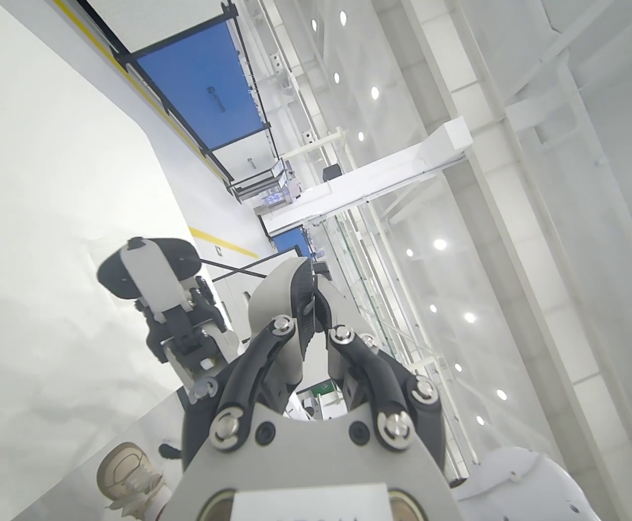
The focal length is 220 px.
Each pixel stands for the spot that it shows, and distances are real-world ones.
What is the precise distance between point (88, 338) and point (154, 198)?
0.34 metres

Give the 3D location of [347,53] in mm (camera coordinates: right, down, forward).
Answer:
(669, -3344, 3523)

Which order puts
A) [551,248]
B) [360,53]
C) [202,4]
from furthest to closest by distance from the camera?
[360,53] > [551,248] > [202,4]

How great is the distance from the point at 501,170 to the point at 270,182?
9.360 ft

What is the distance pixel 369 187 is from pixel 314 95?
266.9 cm

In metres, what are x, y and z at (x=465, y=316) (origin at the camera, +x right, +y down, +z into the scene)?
(2.426, 0.829, 3.343)

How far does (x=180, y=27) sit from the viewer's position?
1422mm

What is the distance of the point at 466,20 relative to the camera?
7.705 ft

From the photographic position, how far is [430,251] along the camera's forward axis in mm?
3580

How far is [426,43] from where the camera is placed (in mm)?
2432

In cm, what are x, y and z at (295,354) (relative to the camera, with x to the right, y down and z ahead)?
(-0.4, 3.6, 8.5)

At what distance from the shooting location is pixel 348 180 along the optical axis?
2.97 meters

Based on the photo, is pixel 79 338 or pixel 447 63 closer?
pixel 79 338

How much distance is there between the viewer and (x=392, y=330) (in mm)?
4760

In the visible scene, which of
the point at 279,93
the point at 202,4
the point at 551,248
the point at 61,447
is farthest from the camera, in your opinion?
the point at 279,93

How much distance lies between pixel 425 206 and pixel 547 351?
2.26 meters

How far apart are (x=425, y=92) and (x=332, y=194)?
1742 millimetres

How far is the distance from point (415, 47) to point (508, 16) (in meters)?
0.97

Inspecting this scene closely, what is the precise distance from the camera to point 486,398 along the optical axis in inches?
136.35

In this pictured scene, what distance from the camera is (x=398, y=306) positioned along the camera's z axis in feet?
15.37

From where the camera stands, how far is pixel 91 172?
339 millimetres

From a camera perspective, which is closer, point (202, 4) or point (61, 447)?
point (61, 447)

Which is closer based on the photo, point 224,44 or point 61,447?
point 61,447
